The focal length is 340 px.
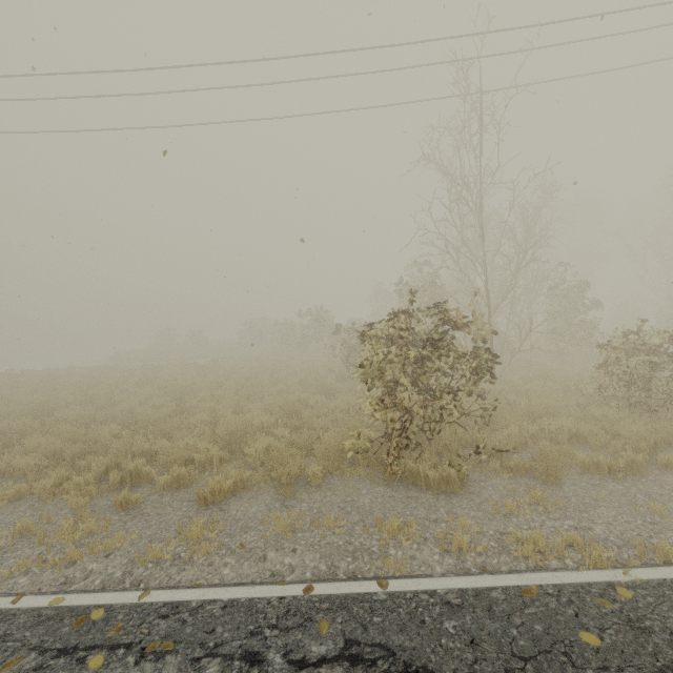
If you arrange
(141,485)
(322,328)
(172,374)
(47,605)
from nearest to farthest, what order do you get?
1. (47,605)
2. (141,485)
3. (172,374)
4. (322,328)

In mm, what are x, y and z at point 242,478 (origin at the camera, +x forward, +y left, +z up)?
(6035, 1688, -2556)

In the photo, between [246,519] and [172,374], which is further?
[172,374]

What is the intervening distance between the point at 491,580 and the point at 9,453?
34.2 feet

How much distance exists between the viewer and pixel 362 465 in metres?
6.47

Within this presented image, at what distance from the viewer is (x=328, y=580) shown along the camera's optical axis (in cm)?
366

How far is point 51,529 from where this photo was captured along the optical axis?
5129 mm

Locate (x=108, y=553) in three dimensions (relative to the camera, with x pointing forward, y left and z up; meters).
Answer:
(4.50, 3.04, -2.90)

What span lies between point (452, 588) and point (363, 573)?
38.6 inches

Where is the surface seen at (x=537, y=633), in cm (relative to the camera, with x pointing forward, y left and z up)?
(287, -172, -254)

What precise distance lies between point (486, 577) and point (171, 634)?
10.2 ft

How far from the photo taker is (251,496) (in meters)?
5.71

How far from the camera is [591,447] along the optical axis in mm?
6926

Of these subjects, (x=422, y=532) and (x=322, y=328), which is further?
(x=322, y=328)

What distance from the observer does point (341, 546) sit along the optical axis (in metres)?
4.38

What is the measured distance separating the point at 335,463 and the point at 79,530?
4088mm

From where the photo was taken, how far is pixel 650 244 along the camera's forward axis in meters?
23.8

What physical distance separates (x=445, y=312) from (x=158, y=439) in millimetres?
7336

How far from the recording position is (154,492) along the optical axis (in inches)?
239

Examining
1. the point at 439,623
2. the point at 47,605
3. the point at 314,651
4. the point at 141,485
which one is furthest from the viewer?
the point at 141,485

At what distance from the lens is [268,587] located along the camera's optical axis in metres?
3.59

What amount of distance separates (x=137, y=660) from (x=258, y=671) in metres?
1.07
